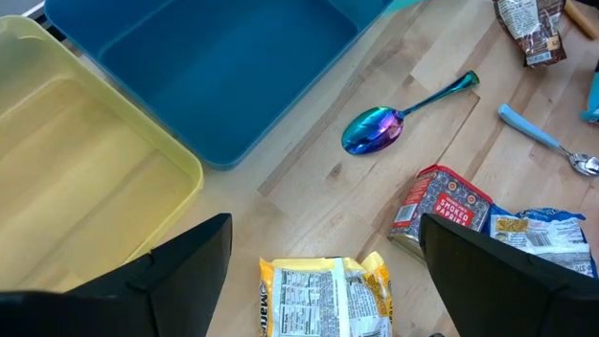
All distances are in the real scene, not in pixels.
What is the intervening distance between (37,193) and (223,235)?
24.9cm

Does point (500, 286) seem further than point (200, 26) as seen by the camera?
No

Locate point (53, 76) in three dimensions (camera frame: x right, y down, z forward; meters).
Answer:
(-0.221, -0.083, 0.276)

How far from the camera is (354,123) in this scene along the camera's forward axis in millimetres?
325

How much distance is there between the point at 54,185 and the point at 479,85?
18.15 inches

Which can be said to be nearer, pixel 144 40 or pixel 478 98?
pixel 144 40

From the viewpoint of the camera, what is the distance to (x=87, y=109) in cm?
27.7

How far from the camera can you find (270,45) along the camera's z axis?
33.3cm

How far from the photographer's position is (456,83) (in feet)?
1.205

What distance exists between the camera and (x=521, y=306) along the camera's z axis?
64mm

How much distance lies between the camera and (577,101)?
1.349ft

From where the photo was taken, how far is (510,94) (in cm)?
38.9

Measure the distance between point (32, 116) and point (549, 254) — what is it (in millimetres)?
499

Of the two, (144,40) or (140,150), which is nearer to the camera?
(140,150)

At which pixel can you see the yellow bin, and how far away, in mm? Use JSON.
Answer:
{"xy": [77, 178], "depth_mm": 263}

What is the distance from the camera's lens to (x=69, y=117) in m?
0.273

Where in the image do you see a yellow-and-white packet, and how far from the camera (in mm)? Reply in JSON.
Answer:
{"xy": [325, 293], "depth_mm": 251}

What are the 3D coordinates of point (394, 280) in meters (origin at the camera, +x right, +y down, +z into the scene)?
(0.092, 0.110, 0.300)

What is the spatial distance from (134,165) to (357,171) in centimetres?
21.2
